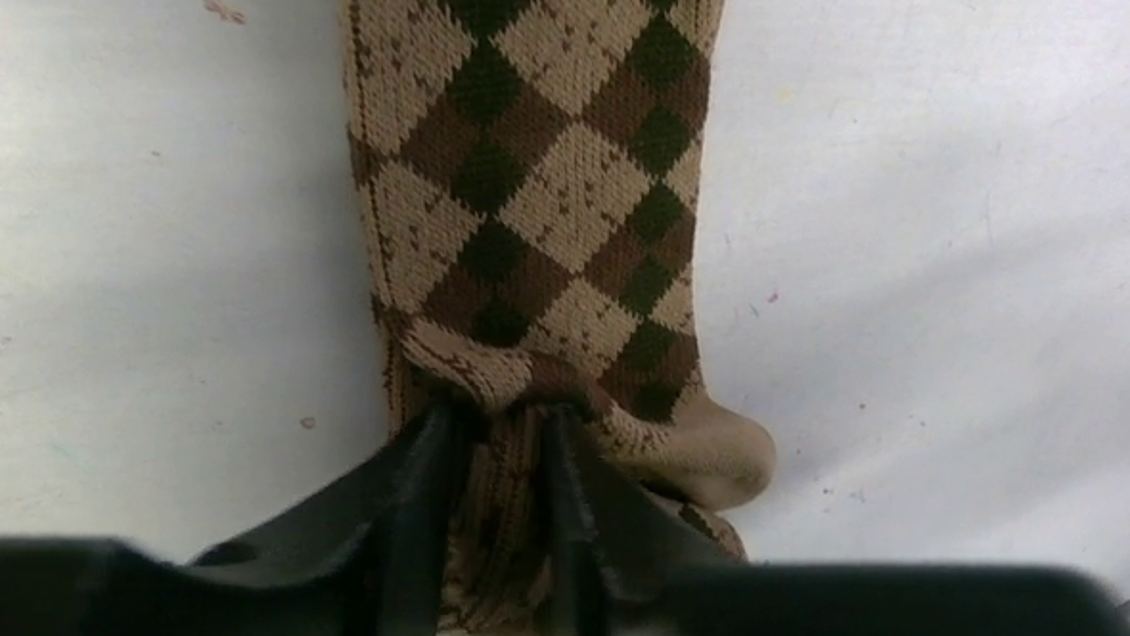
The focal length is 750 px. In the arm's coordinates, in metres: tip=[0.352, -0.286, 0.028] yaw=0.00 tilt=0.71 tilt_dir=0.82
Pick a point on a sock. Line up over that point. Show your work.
Sock: pixel (529, 6)
Spot straight below the gripper: (499, 417)
Error right in the picture ≈ 0.007 m
Error up in the picture ≈ 0.076 m
Picture right, in the arm's axes = (cos(yaw), sin(yaw)) = (cos(0.00), sin(0.00)) = (1.000, 0.000)
Picture up, in the arm's axes = (-sin(yaw), cos(yaw)) = (0.000, 1.000)
Move = error right * picture right + error up * picture up = 0.007 * (1.000, 0.000) + 0.076 * (0.000, 1.000) = (0.007, 0.076) m
New position = tip + move = (0.352, -0.286) + (0.007, 0.076) = (0.359, -0.210) m
Length of the move = sqrt(0.007^2 + 0.076^2) = 0.076 m
Lined up already (within 0.02 m)? 0.076 >= 0.02, so no
